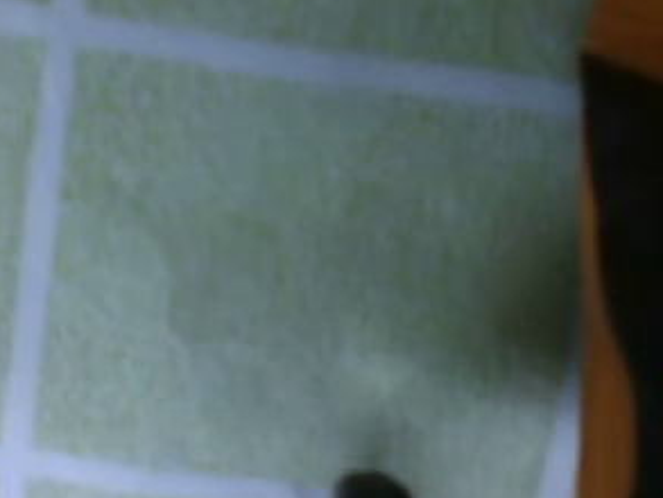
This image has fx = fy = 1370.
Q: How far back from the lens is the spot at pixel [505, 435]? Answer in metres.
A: 0.122 m
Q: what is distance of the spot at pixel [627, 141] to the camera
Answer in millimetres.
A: 109 mm
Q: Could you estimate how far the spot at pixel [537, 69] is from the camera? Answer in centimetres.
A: 11.4 cm
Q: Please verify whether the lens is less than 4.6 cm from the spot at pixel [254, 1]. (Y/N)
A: N
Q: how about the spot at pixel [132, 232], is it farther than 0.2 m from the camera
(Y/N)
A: N
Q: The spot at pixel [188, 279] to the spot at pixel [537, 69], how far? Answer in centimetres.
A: 3.4 cm
